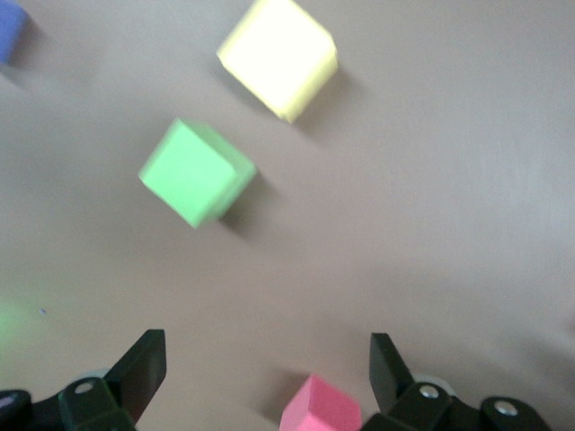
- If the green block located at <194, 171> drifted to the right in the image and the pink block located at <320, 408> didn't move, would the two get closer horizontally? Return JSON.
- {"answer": "yes"}
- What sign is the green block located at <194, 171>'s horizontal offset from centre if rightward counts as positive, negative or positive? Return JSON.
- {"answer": "negative"}
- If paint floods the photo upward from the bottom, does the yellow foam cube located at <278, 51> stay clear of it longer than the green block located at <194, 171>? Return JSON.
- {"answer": "yes"}
